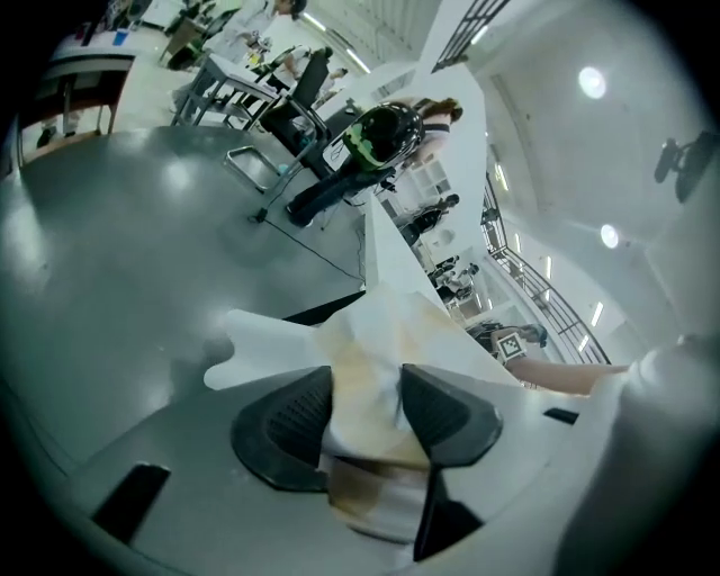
Out of point (277, 287) and point (358, 286), closest to the camera is point (277, 287).
The estimated distance from point (318, 288) to point (358, 208) is 2.46 m.
Point (422, 242) sits 3.73 m from the camera.
In camera coordinates, point (300, 209) has a depth of 1.27 m.
Between point (266, 183) and point (358, 208), the greater distance from the camera belongs to point (358, 208).
The range from the camera to point (318, 288) is 1.27 m.
Point (266, 183) and point (300, 209) are 0.40 m apart.
The estimated distance from point (358, 286) to point (422, 242) is 2.57 m.
